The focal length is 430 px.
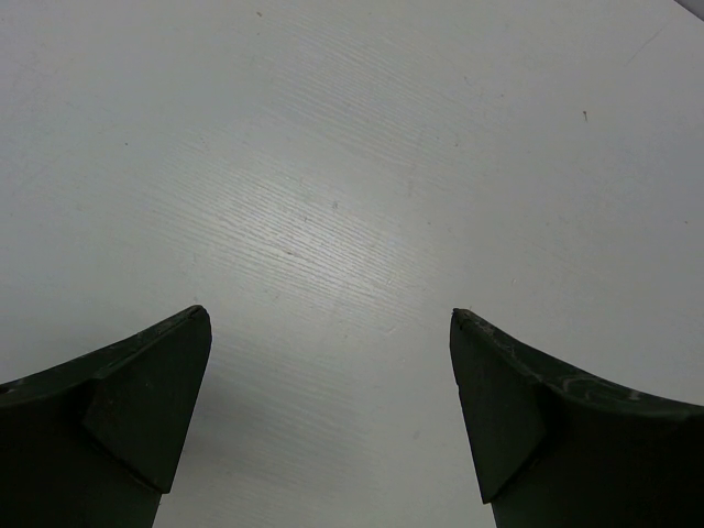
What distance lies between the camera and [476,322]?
0.126 metres

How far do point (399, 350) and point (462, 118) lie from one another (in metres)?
0.203

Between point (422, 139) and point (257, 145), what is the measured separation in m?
0.135

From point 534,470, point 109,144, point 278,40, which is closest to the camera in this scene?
point 534,470

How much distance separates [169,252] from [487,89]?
0.972 feet

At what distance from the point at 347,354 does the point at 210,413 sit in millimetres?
106

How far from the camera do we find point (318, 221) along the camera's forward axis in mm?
330

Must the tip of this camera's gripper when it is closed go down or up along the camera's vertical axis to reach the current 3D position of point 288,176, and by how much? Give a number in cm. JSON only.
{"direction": "up", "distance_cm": 8.6}

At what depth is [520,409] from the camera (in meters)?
0.091

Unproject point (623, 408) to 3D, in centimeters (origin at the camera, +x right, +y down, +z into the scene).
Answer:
(4.2, 2.1, 6.4)

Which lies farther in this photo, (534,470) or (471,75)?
(471,75)

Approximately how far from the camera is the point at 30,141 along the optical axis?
28.5 cm

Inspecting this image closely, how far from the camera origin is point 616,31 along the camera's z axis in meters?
0.415

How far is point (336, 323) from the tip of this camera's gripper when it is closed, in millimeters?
180

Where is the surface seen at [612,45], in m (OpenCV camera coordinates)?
(0.259, -0.215, 0.412)

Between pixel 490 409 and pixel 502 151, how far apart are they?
31.5cm

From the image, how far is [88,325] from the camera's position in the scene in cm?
28.6

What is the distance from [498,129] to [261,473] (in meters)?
0.338

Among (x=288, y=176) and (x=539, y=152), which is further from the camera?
(x=539, y=152)

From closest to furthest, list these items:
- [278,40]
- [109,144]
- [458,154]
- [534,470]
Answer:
1. [534,470]
2. [109,144]
3. [278,40]
4. [458,154]

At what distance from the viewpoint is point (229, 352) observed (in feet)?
1.008

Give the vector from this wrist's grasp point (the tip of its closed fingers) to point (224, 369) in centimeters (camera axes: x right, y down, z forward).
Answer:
(-7.9, 5.5, 15.6)

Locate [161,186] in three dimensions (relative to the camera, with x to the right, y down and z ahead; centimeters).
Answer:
(-12.9, -5.8, 30.4)

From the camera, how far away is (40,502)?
0.227 feet

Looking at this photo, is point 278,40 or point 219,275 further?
point 278,40

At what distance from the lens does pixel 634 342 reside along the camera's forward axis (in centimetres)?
39.6

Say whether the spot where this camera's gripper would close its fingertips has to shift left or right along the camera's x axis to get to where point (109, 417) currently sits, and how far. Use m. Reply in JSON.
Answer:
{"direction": "left", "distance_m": 0.041}
